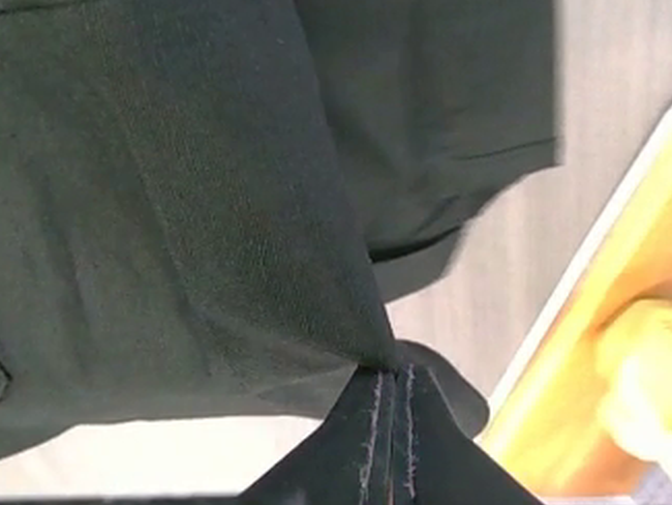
the spot at pixel column 406, row 56-the spot at pixel column 129, row 468 closer to camera - The spot at pixel column 406, row 56
measured depth of the spot at pixel column 418, row 412 - 10.9 cm
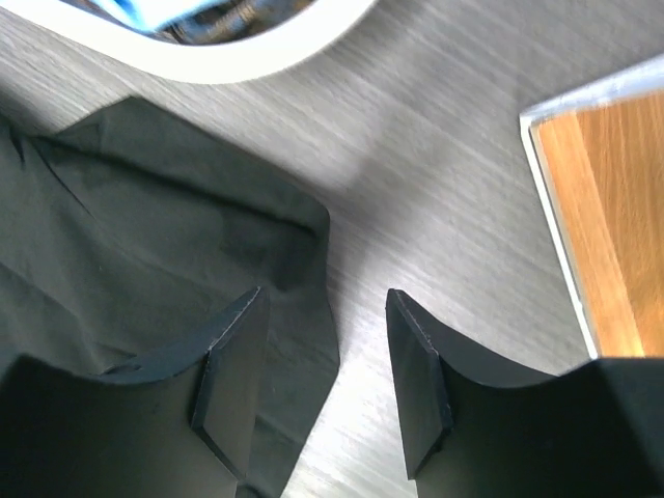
the spot at pixel column 18, row 28-the spot at pixel column 328, row 36 closer to camera - The spot at pixel column 328, row 36
measured depth of the spot at pixel column 389, row 465 - 26.2 cm
